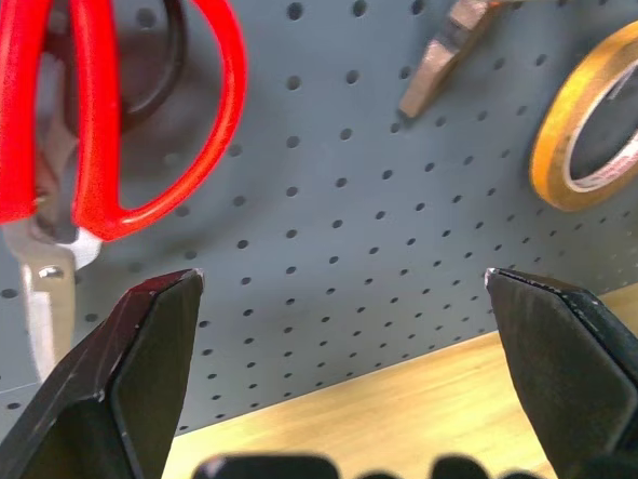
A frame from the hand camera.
In this photo, does the surface at (112, 79) lie less than 2 inches from the point the shot was taken from?
(A) No
(B) Yes

(A)

Depth of the surface at (127, 114) from the viewer?
(A) 5.0 inches
(B) 22.8 inches
(C) 10.6 inches

(A)

How much farther into the scene does the surface at (443, 449) lie than the surface at (157, 321)?
(A) 44.6 inches
(B) 25.3 inches
(C) 8.2 inches
(D) 14.4 inches

(C)

What distance separates the surface at (178, 48) from the camera?
(A) 2.8 inches
(B) 6.5 inches
(C) 9.9 inches
(D) 4.3 inches

(D)

In this picture, how far from the camera is the surface at (471, 438)?
(A) 11.4 inches
(B) 18.2 inches

(A)

